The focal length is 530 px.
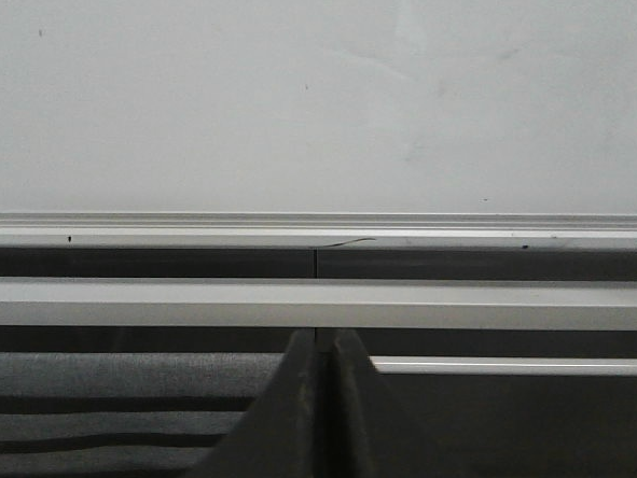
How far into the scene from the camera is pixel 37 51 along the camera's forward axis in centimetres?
21.2

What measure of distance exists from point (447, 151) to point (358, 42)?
0.062 metres

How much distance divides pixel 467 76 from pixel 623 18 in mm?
59

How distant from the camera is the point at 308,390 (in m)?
0.087

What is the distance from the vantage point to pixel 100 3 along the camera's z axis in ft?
0.658

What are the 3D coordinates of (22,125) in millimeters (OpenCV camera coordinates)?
(-128, -49, 231)

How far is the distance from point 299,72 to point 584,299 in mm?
192

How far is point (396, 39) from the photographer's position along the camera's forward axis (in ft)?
0.669

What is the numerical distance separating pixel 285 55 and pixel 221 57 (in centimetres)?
2.6

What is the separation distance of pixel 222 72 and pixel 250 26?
22 mm

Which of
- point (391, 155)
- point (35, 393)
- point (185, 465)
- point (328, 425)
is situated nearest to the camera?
point (328, 425)

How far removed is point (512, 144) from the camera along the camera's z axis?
0.230 meters

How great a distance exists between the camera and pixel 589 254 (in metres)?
0.267

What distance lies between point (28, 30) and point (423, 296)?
218 millimetres

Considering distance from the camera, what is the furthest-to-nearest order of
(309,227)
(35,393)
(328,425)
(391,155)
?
(35,393)
(309,227)
(391,155)
(328,425)

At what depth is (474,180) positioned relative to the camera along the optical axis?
24.1cm

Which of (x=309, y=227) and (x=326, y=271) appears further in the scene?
(x=326, y=271)

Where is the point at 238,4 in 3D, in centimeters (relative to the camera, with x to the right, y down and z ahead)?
(-3.0, -8.9, 19.9)

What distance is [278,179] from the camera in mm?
244

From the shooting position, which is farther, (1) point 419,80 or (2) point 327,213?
(2) point 327,213

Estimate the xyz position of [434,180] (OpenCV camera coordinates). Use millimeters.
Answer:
(53, -27, 242)

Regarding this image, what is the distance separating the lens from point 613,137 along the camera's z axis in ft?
0.742
